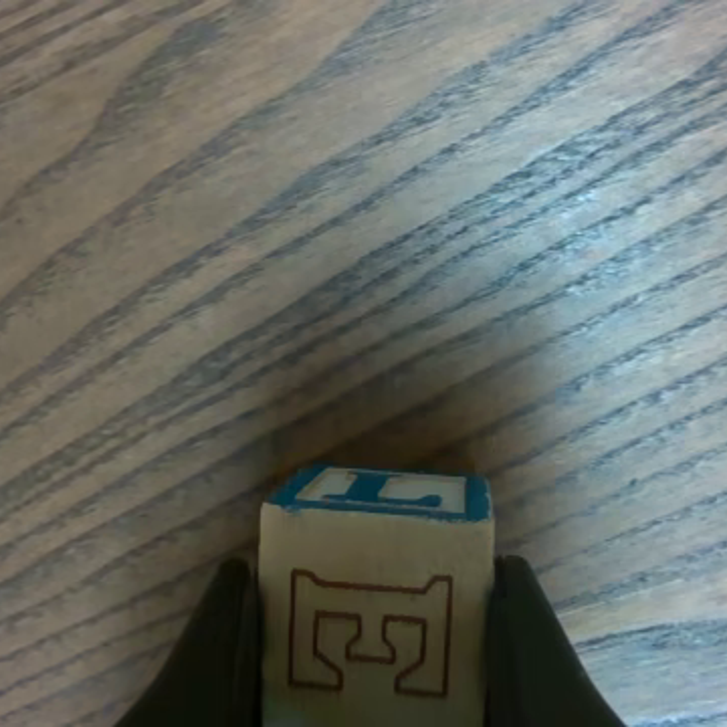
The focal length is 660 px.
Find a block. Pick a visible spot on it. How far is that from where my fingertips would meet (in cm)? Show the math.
Where the fingertips would meet: at (356, 597), depth: about 9.5 cm
Block: at (376, 536), depth: about 8.8 cm
Forward = object depth - fingertip depth = 8.8 - 9.5 = -0.7 cm
Right of the fingertips: about 0.3 cm
Down from the fingertips: about -1.1 cm
Straight-line distance = sqrt(forward^2 + right^2 + down^2) = sqrt((-0.7)^2 + 0.3^2 + (-1.1)^2) = 1.3 cm
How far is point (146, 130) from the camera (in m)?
0.121
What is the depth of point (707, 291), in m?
0.107
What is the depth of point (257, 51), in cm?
11.8
